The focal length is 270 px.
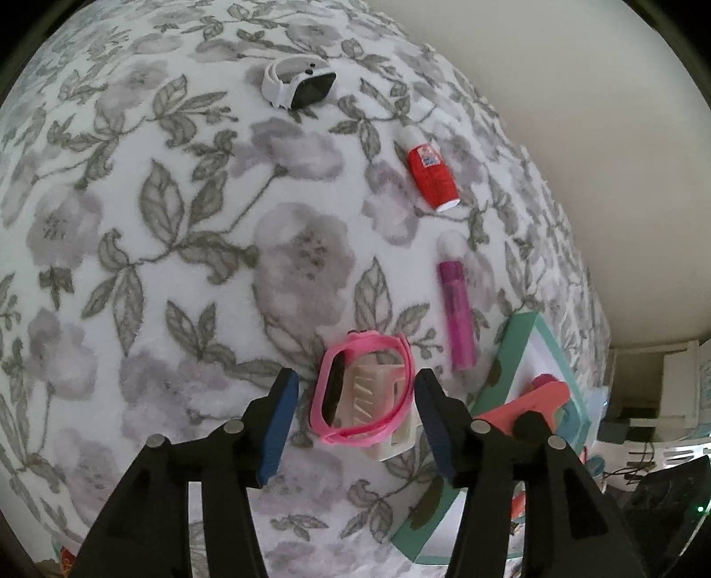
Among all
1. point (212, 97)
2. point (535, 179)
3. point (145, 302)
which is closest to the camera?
point (145, 302)

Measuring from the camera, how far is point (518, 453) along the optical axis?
0.06 m

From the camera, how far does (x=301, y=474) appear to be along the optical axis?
136 millimetres

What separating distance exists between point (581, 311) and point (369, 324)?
0.40 m

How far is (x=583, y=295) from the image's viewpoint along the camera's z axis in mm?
337

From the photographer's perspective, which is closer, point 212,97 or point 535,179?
point 212,97

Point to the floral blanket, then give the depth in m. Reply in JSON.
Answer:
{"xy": [177, 248], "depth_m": 0.121}

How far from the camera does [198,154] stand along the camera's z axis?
0.419ft

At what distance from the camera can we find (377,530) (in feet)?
0.49

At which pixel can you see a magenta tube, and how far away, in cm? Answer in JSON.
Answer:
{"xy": [455, 306], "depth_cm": 18.8}

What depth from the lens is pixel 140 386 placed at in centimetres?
10.5

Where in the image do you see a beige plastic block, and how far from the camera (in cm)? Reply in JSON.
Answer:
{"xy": [378, 411], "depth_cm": 13.1}

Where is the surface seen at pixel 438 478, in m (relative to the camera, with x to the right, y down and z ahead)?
(0.065, 0.133, 0.174)

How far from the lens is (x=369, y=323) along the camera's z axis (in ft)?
0.54

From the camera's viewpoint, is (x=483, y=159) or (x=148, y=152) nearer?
(x=148, y=152)

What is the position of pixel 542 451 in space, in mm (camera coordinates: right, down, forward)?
(58, 45, 60)

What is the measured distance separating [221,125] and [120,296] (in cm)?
12.2

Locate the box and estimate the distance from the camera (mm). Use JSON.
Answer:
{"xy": [517, 351], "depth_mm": 192}

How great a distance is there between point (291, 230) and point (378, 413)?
4.34 inches

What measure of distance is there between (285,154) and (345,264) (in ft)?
0.27

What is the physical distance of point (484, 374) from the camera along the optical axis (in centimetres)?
20.6

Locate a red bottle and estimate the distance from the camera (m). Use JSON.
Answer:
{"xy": [431, 176], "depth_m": 0.182}

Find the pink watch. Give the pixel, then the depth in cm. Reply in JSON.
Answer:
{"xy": [334, 393], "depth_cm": 13.6}
